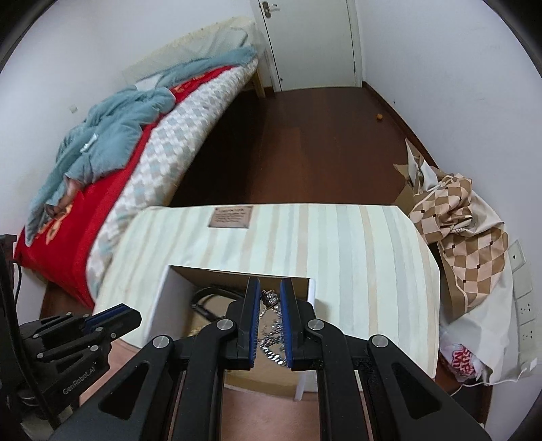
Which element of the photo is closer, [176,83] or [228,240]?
[228,240]

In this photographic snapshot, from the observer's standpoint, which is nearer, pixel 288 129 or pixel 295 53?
pixel 288 129

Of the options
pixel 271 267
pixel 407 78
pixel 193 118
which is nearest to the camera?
pixel 271 267

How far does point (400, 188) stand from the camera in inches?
34.24

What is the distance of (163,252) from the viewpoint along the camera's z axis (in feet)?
1.13

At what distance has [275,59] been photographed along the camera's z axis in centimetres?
153.8

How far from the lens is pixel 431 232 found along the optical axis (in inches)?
16.91

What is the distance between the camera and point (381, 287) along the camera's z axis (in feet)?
0.78

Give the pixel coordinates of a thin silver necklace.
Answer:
[269, 298]

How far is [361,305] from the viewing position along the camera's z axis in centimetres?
23.3

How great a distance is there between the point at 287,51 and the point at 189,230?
6.730ft

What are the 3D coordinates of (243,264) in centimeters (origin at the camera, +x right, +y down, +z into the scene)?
(-4.0, 4.9, 30.2)

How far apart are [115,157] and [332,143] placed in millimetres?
1123

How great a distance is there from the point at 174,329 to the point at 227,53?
1858 mm

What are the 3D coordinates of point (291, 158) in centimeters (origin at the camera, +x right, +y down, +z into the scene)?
(12.4, -41.1, 113.5)

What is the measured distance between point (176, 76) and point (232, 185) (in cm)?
127.7

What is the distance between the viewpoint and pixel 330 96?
158.4cm

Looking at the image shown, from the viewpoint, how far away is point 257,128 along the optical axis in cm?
141.3
